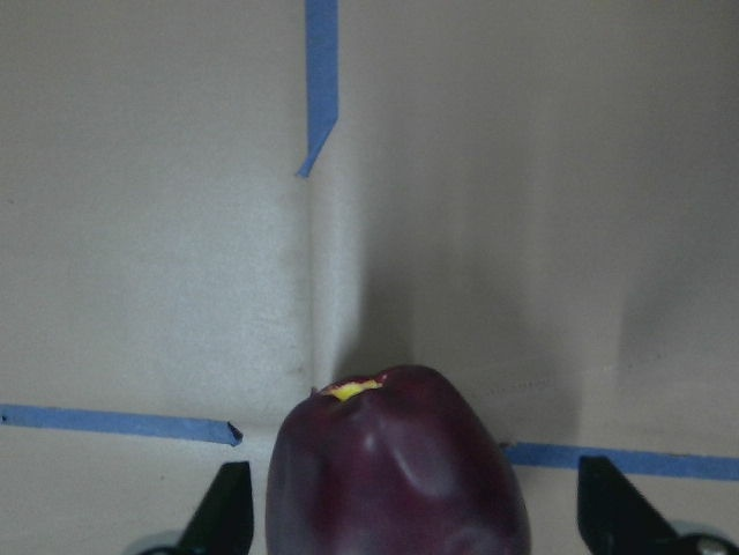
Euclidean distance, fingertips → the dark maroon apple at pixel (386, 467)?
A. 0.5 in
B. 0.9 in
B. 0.9 in
